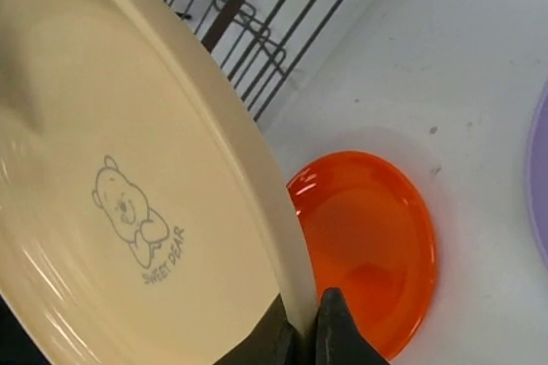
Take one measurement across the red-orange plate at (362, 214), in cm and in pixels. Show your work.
Actual size ≈ 13.7 cm
Opposite edges: (344, 153), (402, 347)
Size in pixels = √((402 − 344)² + (347 − 153)²) = 202 px
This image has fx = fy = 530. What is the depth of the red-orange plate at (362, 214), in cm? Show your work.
Depth = focal length × actual size ÷ size in pixels = 530 × 13.7 ÷ 202 = 35.9 cm
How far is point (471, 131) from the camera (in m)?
0.321
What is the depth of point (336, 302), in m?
0.128
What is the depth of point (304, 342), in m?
0.111
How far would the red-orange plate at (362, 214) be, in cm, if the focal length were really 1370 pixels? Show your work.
Depth = focal length × actual size ÷ size in pixels = 1370 × 13.7 ÷ 202 = 92.9 cm
